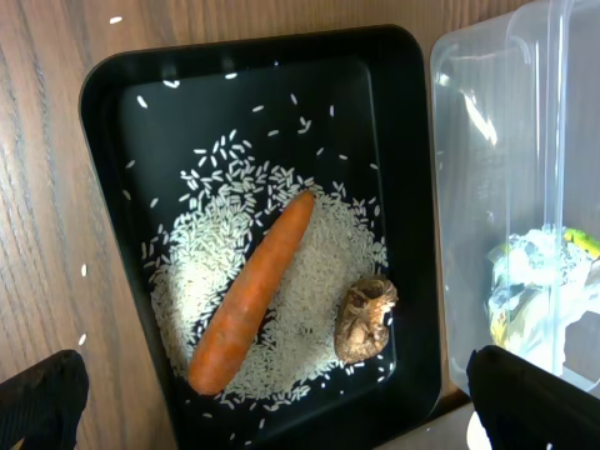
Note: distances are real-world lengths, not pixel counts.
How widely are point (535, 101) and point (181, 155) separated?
0.28 m

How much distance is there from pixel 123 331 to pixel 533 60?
0.35 m

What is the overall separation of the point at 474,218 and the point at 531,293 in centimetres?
8.0

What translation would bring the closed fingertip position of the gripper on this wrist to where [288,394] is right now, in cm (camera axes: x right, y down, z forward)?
(-0.3, 8.6, 19.3)

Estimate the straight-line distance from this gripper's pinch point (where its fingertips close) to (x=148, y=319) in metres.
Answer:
0.15

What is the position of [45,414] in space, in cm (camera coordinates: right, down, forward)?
(-5.0, 3.7, 7.7)

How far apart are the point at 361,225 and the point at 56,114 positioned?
0.640ft

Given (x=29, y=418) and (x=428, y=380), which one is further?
(x=428, y=380)

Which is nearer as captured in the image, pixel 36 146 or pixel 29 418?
pixel 29 418

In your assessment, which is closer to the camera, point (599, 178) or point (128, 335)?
point (128, 335)

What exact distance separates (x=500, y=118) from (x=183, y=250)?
0.856 ft

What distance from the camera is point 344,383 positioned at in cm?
30.9

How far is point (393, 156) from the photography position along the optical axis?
0.900ft

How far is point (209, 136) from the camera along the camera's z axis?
0.23 meters

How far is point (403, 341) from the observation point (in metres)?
0.32

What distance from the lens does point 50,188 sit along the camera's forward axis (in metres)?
0.20

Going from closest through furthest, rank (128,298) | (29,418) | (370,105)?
(29,418), (128,298), (370,105)

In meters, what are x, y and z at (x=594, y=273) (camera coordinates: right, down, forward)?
(0.224, 0.037, 0.318)

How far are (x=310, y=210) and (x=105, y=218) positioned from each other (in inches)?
4.66

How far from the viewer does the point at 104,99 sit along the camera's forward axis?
197mm

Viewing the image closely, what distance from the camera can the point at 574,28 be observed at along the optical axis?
1.039 feet

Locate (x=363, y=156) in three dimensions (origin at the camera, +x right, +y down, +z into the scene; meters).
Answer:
(0.042, -0.046, 0.276)

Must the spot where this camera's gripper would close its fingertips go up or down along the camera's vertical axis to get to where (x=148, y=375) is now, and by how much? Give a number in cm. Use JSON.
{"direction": "down", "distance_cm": 5.8}

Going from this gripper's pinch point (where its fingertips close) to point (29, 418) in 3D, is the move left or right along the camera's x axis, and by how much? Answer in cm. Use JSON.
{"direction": "left", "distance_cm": 4.4}

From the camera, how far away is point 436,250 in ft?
0.89

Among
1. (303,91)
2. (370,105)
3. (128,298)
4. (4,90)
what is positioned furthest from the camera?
(370,105)

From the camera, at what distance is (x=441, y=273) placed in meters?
0.33
